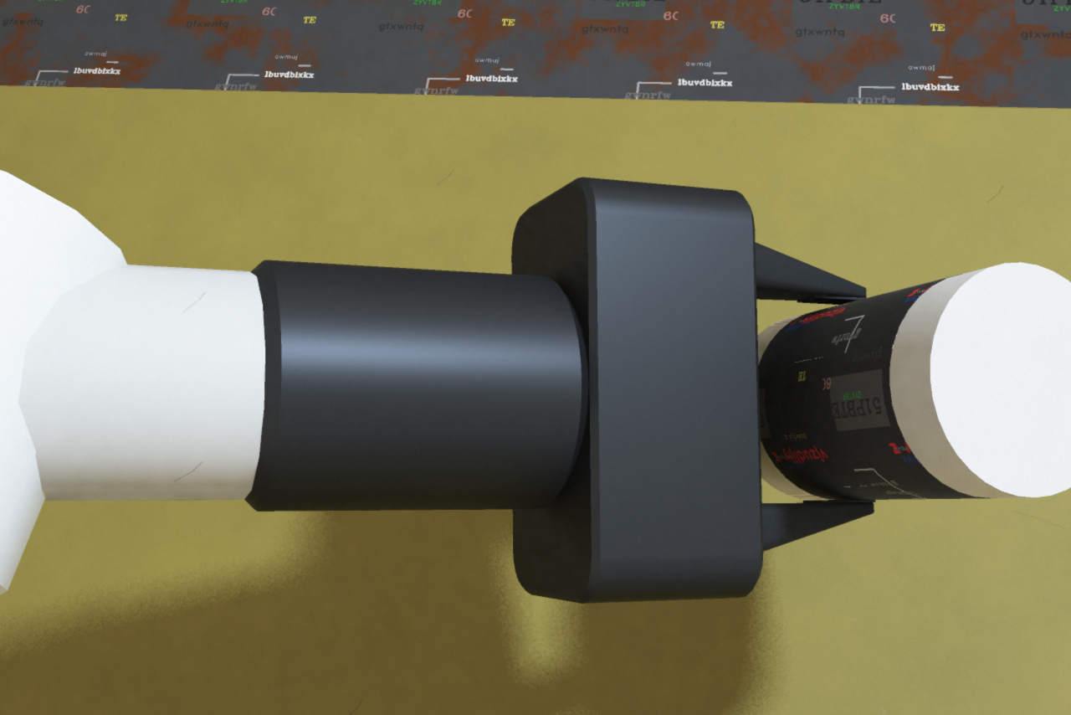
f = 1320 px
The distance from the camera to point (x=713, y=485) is three hundred fourteen millimetres.
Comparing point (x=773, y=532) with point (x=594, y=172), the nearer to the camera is point (x=773, y=532).
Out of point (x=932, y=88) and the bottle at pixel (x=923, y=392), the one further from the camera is point (x=932, y=88).
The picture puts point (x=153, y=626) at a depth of four hundred sixty-eight millimetres.
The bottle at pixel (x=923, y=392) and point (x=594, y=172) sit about two hundred fifty-three millimetres from each other.
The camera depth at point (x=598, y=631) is four hundred forty-seven millimetres.
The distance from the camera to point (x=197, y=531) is four hundred eighty-two millimetres.
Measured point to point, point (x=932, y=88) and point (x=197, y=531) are one thousand one hundred forty-seven millimetres apart.
